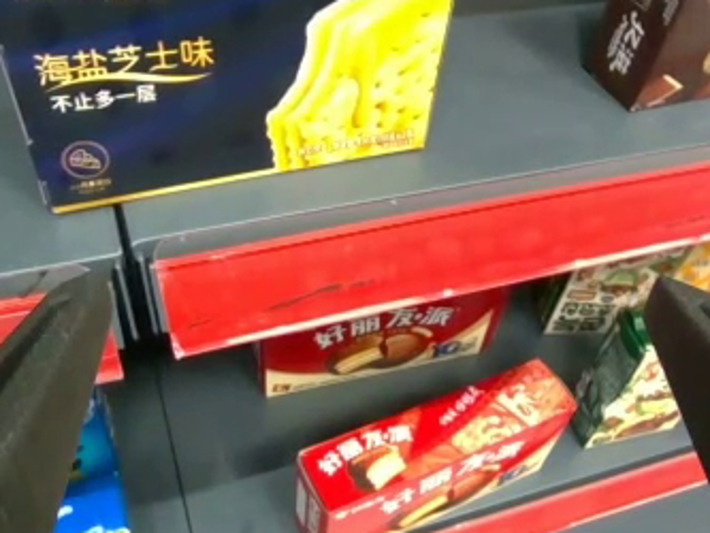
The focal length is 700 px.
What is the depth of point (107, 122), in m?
0.26
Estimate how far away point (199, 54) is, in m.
0.26
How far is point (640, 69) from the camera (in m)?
0.33
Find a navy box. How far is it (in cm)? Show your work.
Location: (220, 62)
Endpoints: (3, 73), (438, 73)
Size in pixels = 438 - 3 = 435 px
Actual size ≈ 16.5 cm
Depth = focal length · actual size / size in pixels = 700 · 16.5 / 435 = 26.6 cm
